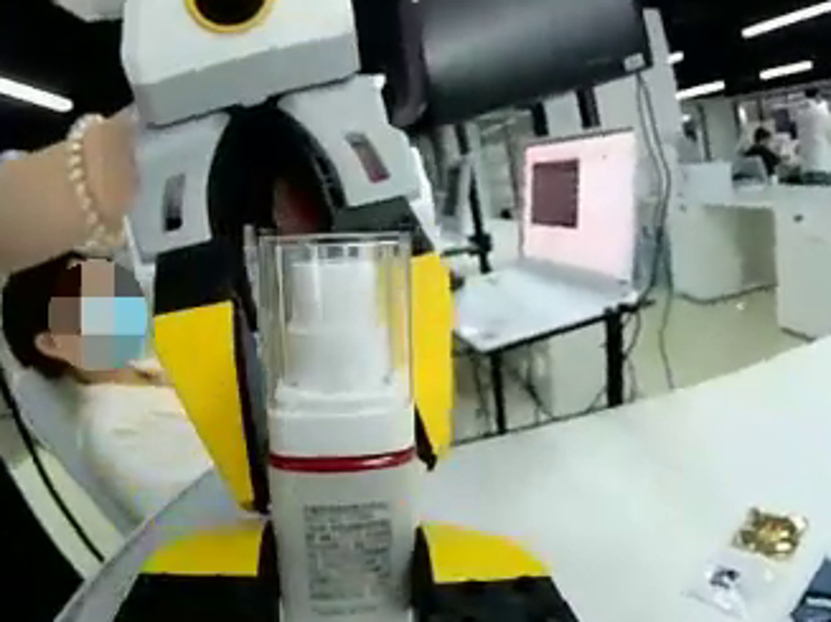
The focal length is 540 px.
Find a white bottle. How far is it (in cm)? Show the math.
Pixel: (344, 470)
Opposite edges: (270, 484), (414, 477)
Apparent span = √((414 − 270)² + (484 − 477)²) = 144 px
True span ≈ 2.7 cm
Depth = focal length × true span ÷ apparent span = 540 × 2.7 ÷ 144 = 10.1 cm
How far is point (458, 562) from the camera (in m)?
0.09
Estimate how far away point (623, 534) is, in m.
0.41
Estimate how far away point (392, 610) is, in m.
0.09
